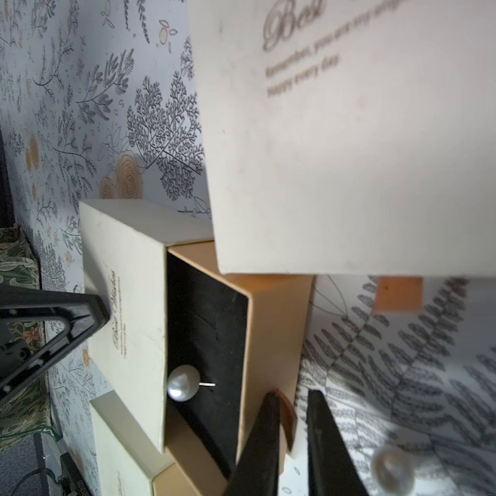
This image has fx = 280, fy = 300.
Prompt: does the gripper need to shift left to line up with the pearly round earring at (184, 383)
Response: yes

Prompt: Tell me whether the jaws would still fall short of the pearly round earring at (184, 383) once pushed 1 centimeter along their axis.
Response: yes

